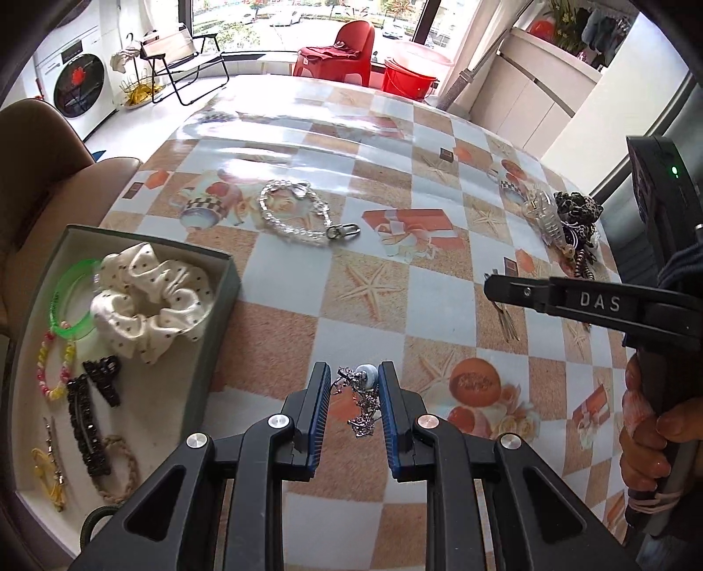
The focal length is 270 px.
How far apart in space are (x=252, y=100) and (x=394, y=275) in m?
0.339

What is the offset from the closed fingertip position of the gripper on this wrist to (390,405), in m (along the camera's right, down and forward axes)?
(0.012, 0.001, -0.043)

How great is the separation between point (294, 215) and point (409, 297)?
0.406ft

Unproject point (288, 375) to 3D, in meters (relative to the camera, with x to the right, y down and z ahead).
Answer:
(-0.045, 0.051, 0.176)

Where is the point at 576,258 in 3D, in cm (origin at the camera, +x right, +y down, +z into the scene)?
(31.7, -6.0, 28.8)

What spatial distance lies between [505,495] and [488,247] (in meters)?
0.263

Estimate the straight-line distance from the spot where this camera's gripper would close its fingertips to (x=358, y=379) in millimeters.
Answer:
5

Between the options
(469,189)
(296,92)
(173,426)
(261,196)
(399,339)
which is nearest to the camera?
(173,426)

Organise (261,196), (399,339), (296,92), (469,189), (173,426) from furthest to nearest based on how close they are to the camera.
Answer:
(296,92)
(469,189)
(261,196)
(399,339)
(173,426)

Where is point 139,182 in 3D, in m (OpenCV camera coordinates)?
(-0.247, -0.135, 0.215)

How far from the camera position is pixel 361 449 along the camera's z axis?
0.539 feet

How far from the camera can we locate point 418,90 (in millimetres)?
1214

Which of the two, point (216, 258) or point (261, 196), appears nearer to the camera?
point (216, 258)

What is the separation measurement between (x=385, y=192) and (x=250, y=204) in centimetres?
13.5

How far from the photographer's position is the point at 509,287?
0.506ft

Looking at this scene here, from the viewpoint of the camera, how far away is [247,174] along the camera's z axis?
0.242 m

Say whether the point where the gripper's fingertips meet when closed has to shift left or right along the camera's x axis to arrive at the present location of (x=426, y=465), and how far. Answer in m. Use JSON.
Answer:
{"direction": "right", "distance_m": 0.020}

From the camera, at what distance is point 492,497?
0.174 ft

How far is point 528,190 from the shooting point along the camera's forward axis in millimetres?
331

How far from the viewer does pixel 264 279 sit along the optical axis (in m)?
0.201

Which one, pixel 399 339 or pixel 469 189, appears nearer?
pixel 399 339

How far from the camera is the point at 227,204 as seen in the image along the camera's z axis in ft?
0.732

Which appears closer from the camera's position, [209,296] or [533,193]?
[209,296]

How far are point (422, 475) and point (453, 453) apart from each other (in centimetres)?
1.2

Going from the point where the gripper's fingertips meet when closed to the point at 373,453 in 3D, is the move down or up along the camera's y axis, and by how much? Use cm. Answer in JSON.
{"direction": "down", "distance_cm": 7.0}

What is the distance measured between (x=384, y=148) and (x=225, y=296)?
256 millimetres

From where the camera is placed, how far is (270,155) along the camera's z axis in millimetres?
258
